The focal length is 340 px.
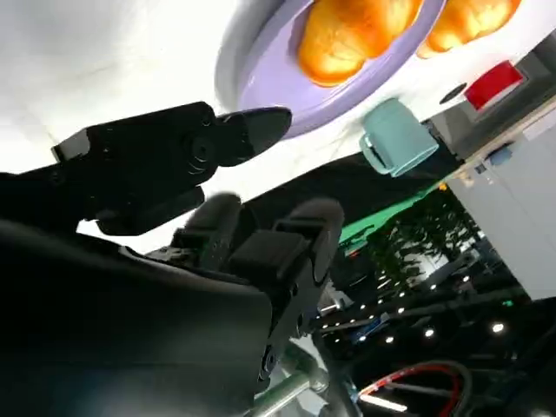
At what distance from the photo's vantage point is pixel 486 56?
1.851 ft

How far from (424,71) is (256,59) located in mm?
345

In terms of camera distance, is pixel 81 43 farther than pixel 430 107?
No

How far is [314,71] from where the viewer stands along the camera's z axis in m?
0.257

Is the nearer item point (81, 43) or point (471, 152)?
point (81, 43)

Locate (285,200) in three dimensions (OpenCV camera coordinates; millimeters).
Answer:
(19, -31, 915)

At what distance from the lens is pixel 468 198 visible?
2.397 meters

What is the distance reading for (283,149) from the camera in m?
0.445

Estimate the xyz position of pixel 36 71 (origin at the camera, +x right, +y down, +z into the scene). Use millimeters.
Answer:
(-131, -76, 182)

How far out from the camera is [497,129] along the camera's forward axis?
1817 mm

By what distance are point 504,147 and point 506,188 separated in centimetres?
28.3

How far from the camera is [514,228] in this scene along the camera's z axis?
7.171ft

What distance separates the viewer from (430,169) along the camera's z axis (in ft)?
3.538

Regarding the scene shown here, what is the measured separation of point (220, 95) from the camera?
10.41 inches

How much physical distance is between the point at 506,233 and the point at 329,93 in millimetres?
2419

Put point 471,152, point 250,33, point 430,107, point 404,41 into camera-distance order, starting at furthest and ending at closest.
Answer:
point 471,152
point 430,107
point 404,41
point 250,33

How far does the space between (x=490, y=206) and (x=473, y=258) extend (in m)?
2.128

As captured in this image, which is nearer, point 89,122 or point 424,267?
point 89,122

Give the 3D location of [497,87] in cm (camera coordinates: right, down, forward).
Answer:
(42.3, -24.1, 65.1)

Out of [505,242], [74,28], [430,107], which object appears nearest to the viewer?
[74,28]

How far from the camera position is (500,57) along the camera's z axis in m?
0.615

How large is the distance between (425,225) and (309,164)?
3.871 m

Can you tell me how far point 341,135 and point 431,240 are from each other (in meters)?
3.951
